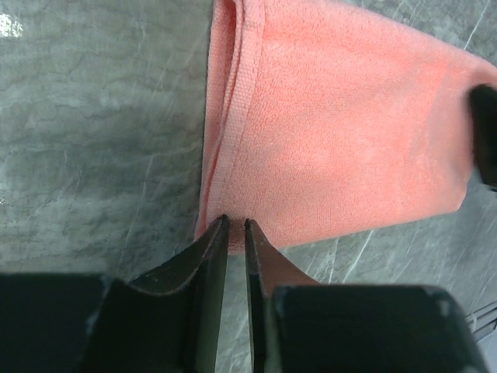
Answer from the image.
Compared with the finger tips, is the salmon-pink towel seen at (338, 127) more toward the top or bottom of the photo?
top
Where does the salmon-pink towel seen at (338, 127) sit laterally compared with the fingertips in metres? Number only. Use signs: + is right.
+0.058
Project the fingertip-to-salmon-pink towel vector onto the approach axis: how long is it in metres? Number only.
0.059
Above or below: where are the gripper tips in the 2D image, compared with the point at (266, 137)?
below
